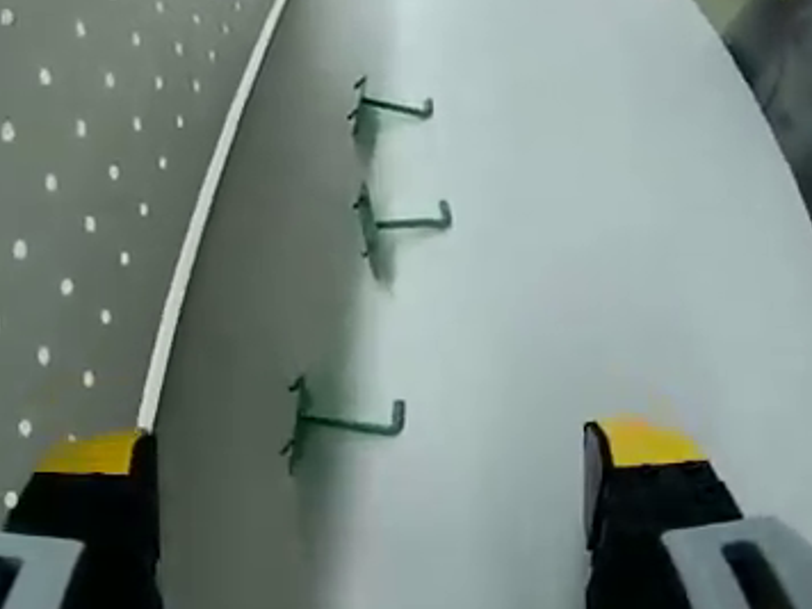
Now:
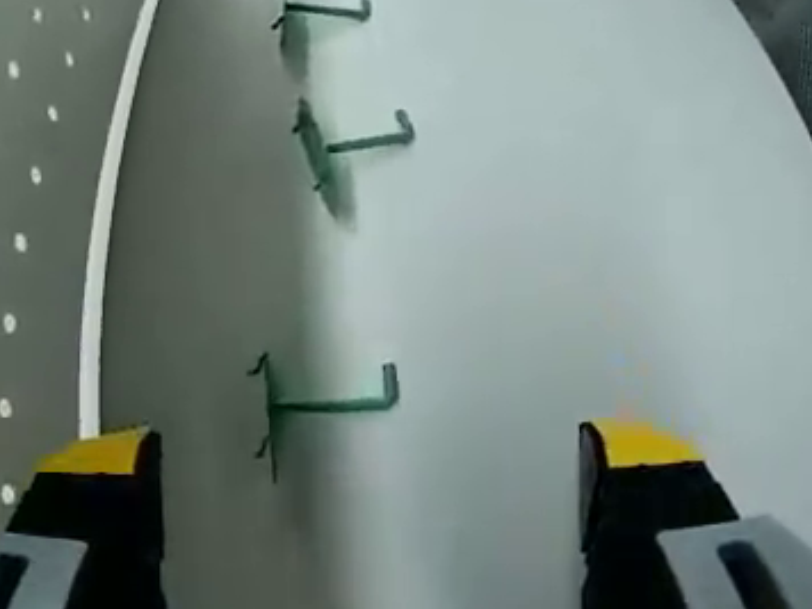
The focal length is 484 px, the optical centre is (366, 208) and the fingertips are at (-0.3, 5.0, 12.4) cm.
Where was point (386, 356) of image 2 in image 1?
[400, 394]
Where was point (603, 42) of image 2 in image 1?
[632, 153]
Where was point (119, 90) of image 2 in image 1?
[209, 168]
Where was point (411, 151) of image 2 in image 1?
[448, 234]
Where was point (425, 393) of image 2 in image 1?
[431, 427]
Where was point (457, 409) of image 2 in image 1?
[465, 442]
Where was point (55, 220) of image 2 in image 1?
[115, 271]
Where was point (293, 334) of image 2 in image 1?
[328, 365]
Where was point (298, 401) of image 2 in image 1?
[323, 416]
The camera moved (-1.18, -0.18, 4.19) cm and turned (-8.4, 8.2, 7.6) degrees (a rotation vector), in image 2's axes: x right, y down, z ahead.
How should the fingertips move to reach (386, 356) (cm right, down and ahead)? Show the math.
In image 1: (400, 394)
Lens distortion: too large to triangulate
Estimated depth ~ 15.3 cm
Right of the camera ~ 0.6 cm
Down from the camera ~ 4.9 cm
Offset = (right, down, depth) - fingertips = (0.6, 4.9, 15.3) - (-0.3, 5.0, 12.4) = (0.9, -0.1, 2.9) cm
If I closed now, would that point be between the fingertips? no
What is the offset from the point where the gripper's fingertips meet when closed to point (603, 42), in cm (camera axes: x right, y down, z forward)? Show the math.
In image 1: (632, 153)
Lens distortion: significant, but it mostly cancels in the depth
Without the rotation = (632, 153) rotated by (8.4, -8.2, -7.6) degrees = (541, 56)
Shift in x = 541 - 603 = -62 px
Pixels from centre = 541 - 366 = 175 px
Depth = (focal length * move right - pixels from centre * move ahead) / shift = (484 * (-1.18) - 175 * 4.19) / (-62) = (-571.12 - 733.25) / (-62) = -1304.37 / (-62) = 21.0 cm
Right of the camera ~ 11.8 cm
Down from the camera ~ -8.3 cm
Offset = (right, down, depth) - fingertips = (11.8, -8.3, 21.0) - (-0.3, 5.0, 12.4) = (12.1, -13.3, 8.6) cm
If I closed now, would that point be between the fingertips? no
